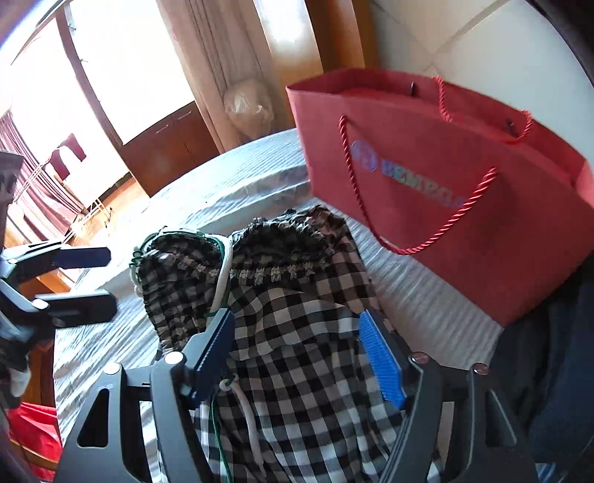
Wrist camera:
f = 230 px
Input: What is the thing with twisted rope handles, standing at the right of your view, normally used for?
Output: Carrying shopping or gifts
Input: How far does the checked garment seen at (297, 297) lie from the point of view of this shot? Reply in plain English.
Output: 15.1 cm from the camera.
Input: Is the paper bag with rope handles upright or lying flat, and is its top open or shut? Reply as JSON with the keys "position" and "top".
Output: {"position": "upright", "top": "open"}
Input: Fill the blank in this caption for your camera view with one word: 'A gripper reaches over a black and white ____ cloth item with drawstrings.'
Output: checked
